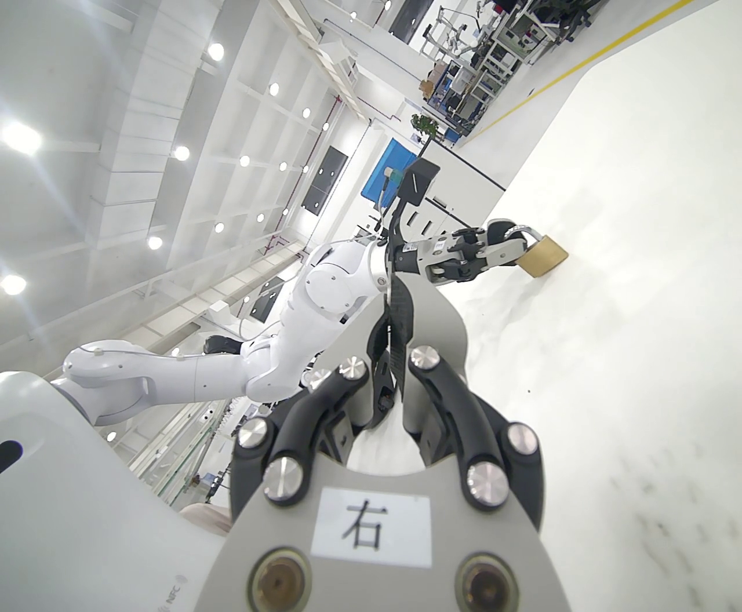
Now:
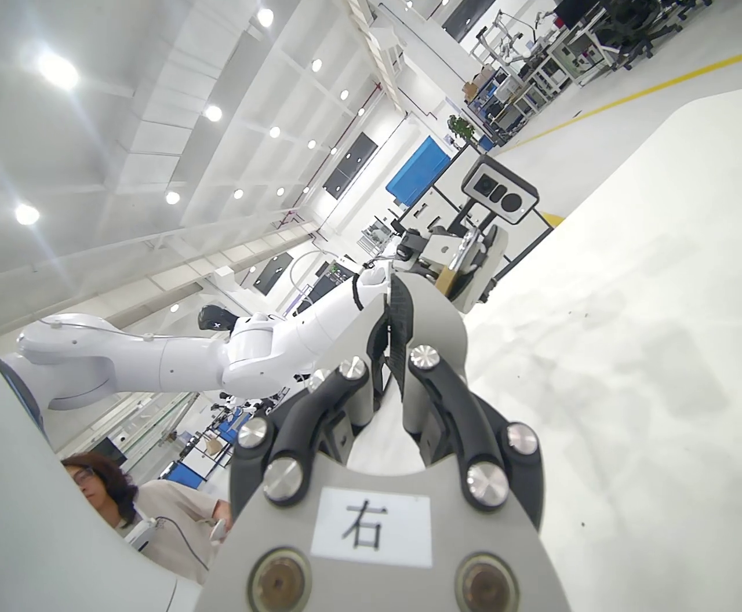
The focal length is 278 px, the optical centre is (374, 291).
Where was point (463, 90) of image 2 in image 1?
[420, 88]
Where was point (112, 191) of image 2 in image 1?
[94, 247]
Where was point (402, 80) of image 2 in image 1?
[359, 90]
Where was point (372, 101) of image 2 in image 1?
[334, 114]
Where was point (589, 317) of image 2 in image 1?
hidden
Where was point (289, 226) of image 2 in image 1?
[275, 250]
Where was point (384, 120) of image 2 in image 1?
[350, 131]
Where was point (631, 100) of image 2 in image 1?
[578, 69]
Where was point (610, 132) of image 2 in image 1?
[563, 103]
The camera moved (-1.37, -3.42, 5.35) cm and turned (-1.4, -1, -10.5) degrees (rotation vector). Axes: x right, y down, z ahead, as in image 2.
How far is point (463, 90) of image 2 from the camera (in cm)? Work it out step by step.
Same point in image 1: (420, 88)
Lens distortion: small
Corrected for the turn = (420, 88) rotated by (1.4, 1, 10.5) degrees = (464, 89)
Parallax in x = 464 - 463 = 1 px, too small to triangulate
Estimated depth ~ 454.3 cm
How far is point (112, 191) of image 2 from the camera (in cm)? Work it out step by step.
Same point in image 1: (94, 247)
Lens distortion: too large to triangulate
Estimated depth ~ 308.8 cm
